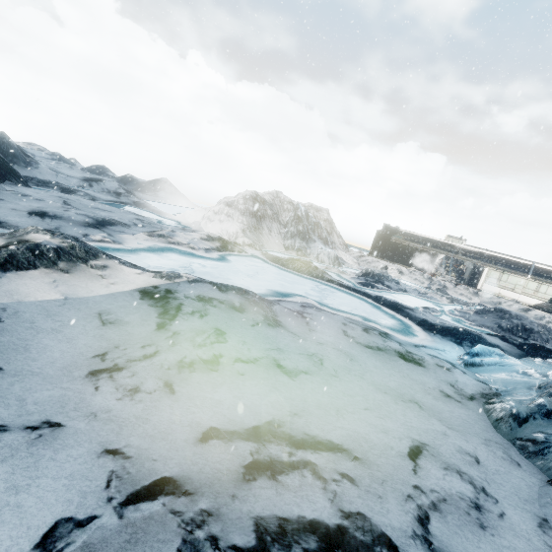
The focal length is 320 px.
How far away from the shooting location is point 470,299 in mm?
32933

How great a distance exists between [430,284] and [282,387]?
32853mm

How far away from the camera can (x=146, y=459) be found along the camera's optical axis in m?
4.62

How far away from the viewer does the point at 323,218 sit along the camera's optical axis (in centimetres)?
4173

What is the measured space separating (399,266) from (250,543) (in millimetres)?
38671

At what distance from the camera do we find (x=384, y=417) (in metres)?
7.46

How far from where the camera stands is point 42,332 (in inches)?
292

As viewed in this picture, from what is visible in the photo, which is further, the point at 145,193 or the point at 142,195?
the point at 145,193

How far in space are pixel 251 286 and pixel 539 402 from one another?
12968mm

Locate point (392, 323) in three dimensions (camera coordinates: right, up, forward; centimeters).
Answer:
(656, -269, 1750)

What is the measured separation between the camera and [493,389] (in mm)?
10348

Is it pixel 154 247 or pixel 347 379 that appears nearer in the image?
pixel 347 379

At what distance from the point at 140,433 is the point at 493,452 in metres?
7.76

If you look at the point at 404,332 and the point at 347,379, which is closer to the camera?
the point at 347,379

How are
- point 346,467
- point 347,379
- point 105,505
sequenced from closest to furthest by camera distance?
1. point 105,505
2. point 346,467
3. point 347,379

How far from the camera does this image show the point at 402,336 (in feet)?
49.8

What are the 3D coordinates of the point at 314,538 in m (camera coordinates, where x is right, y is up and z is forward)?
(0.48, -3.20, 3.78)

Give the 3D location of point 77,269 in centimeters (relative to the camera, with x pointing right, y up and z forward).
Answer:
(-670, 21, 1080)

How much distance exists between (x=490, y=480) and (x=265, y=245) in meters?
27.0

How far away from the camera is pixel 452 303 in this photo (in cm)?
2835

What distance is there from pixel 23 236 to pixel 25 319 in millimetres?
5443

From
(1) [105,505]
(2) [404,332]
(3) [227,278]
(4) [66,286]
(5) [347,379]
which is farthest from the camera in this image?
(3) [227,278]

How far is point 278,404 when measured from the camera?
22.9 feet
